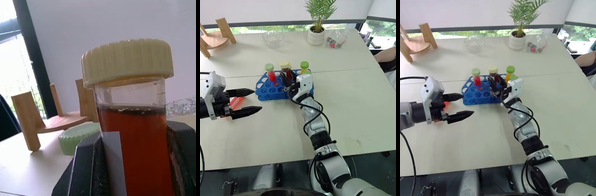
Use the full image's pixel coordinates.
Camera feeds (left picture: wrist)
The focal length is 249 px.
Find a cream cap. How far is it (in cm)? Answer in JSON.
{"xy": [128, 59], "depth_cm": 7.8}
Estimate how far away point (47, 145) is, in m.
0.642
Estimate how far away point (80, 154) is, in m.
0.082
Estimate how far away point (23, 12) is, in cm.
99.2
